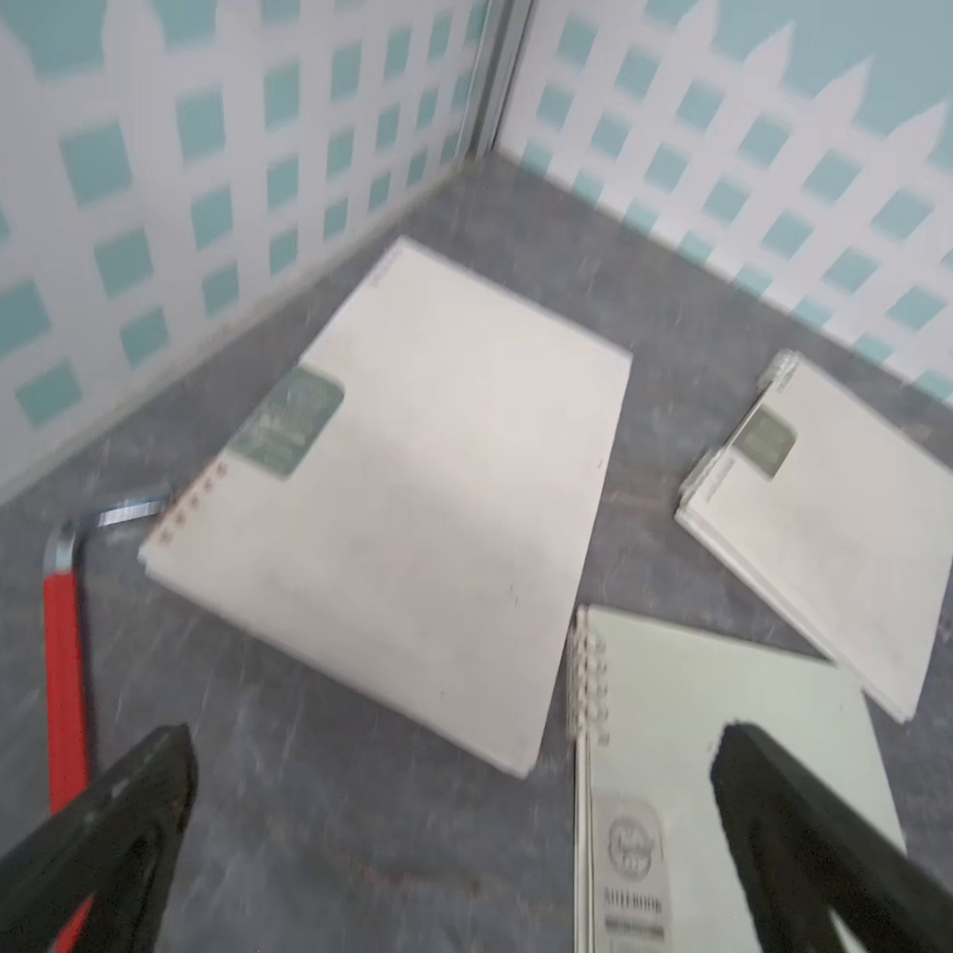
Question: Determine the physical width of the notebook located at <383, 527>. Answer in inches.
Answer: About 7.2 inches.

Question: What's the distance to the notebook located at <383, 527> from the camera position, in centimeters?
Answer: Estimated at 25.7 centimeters.

